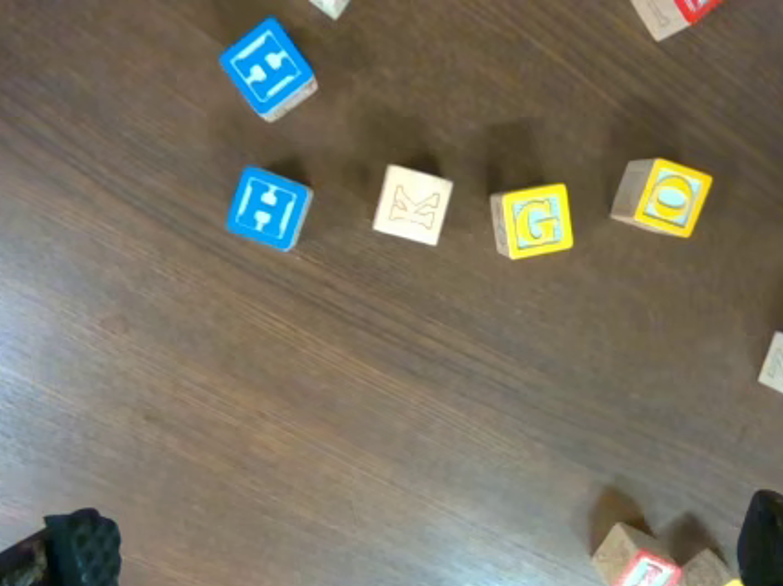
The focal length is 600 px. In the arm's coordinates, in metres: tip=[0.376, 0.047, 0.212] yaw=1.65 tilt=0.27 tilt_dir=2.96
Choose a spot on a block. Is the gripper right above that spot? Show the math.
Block: pixel (267, 66)
Where the gripper would land: (381, 311)
Gap right in the image: about -0.050 m
Gap up in the image: about 0.112 m
Image right, in the arm's axes = (cos(yaw), sin(yaw)) = (cos(1.65), sin(1.65)) = (-0.079, 0.997)
Image up, in the arm's axes = (-sin(yaw), cos(yaw)) = (-0.997, -0.079)
Move = gap right * image right + gap up * image up = -0.050 * (-0.079, 0.997) + 0.112 * (-0.997, -0.079) = (-0.108, -0.059) m
Target = tip + move = (0.376, 0.047) + (-0.108, -0.059) = (0.268, -0.012) m
Distance to move = sqrt((-0.108)^2 + (-0.059)^2) = 0.123 m
Lined up (within 0.02 m)? 0.123 >= 0.02, so no
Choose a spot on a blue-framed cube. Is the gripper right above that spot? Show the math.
Blue-framed cube: pixel (274, 199)
Where the gripper would land: (381, 311)
Gap right in the image: about -0.049 m
Gap up in the image: about 0.056 m
Image right, in the arm's axes = (cos(yaw), sin(yaw)) = (cos(1.65), sin(1.65)) = (-0.079, 0.997)
Image up, in the arm's axes = (-sin(yaw), cos(yaw)) = (-0.997, -0.079)
Move = gap right * image right + gap up * image up = -0.049 * (-0.079, 0.997) + 0.056 * (-0.997, -0.079) = (-0.052, -0.053) m
Target = tip + move = (0.376, 0.047) + (-0.052, -0.053) = (0.324, -0.006) m
Distance to move = sqrt((-0.052)^2 + (-0.053)^2) = 0.074 m
Lined up (within 0.02 m)? 0.074 >= 0.02, so no
